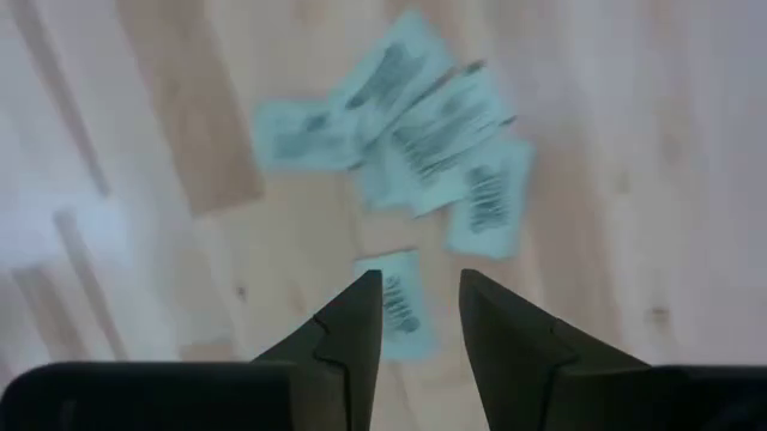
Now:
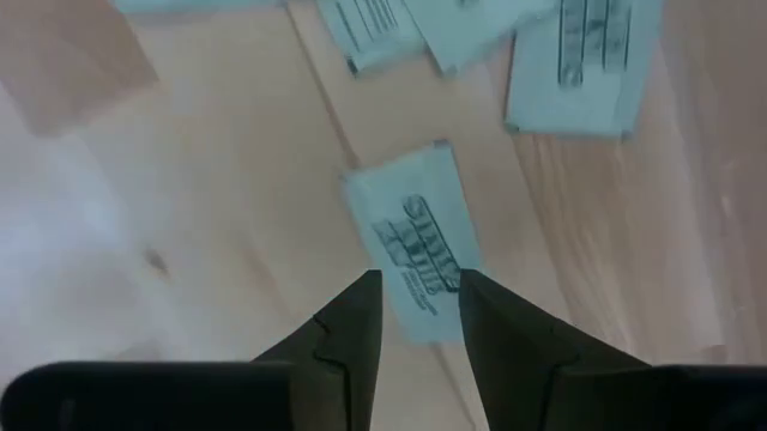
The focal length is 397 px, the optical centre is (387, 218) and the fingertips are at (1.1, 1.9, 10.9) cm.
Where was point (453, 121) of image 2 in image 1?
[417, 242]
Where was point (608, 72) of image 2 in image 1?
[497, 228]
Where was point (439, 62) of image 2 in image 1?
[415, 211]
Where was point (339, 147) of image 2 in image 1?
[355, 246]
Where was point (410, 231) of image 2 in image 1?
[389, 293]
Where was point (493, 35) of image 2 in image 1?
[440, 203]
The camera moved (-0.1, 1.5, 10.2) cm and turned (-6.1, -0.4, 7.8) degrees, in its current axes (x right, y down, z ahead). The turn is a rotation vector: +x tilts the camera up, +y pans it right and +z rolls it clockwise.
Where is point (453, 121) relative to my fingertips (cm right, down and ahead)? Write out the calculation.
Same point in image 1: (417, 242)
Lens distortion: small
With the camera's turn undone = (417, 242) rotated by (6.1, 0.4, -7.8) degrees = (420, 195)
Shift in y = 195 − 121 = 74 px
Pixels from centre = 195 − 218 = -23 px
Depth = (focal length × move down − pixels from centre × move ahead) / shift = (397 × 1.5 − (-23) × 10.2) / 74 = (595.5 − (-234.6)) / 74 = 830.1 / 74 = 11.2 cm
Right of the camera = (x − centre x) × depth / focal length = (453 − 387) × 11.2 / 397 = 1.9 cm
Down from the camera = (y − centre y) × depth / focal length = (121 − 218) × 11.2 / 397 = -2.7 cm
From the fingertips = (right, down, depth) − fingertips = (1.9, -2.7, 11.2) − (1.1, 1.9, 10.9) = (0.8, -4.6, 0.3) cm
Between the fingers? no
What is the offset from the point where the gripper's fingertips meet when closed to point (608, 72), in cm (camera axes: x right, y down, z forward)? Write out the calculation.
Same point in image 1: (497, 228)
Lens distortion: small
With the camera's turn undone = (497, 228) rotated by (6.1, 0.4, -7.8) degrees = (498, 170)
Shift in x = 498 − 608 = -110 px
Pixels from centre = 498 − 387 = 111 px
Depth = (focal length × move right − pixels from centre × move ahead) / shift = (397 × (-0.1) − 111 × 10.2) / (-110) = (-39.7 − 1132.2) / (-110) = -1171.9 / (-110) = 10.7 cm
Right of the camera = (x − centre x) × depth / focal length = (608 − 387) × 10.7 / 397 = 6.0 cm
Down from the camera = (y − centre y) × depth / focal length = (72 − 218) × 10.7 / 397 = -3.9 cm
From the fingertips = (right, down, depth) − fingertips = (6.0, -3.9, 10.7) − (1.1, 1.9, 10.9) = (4.9, -5.8, -0.2) cm
Between the fingers? no
